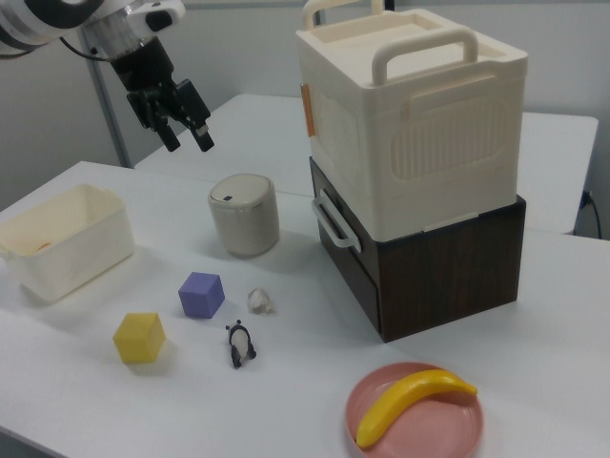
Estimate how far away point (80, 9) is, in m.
0.682
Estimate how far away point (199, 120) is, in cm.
80.2
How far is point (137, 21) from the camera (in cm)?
75.3
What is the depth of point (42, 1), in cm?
65.0
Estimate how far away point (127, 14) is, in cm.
74.7
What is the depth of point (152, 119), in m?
0.865
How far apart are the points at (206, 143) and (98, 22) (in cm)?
20.9
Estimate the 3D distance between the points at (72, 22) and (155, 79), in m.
0.135
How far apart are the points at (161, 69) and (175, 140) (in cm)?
14.1
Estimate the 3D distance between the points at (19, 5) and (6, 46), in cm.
8.6
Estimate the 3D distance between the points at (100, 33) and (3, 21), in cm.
11.6
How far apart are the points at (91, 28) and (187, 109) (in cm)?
15.7
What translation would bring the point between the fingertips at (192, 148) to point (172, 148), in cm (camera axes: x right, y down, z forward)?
-3.5, -0.4, 2.7
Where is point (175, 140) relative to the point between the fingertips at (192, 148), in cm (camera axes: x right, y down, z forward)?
-3.1, -1.6, 2.9
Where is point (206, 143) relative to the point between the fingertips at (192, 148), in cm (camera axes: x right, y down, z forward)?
3.0, 0.0, -4.9
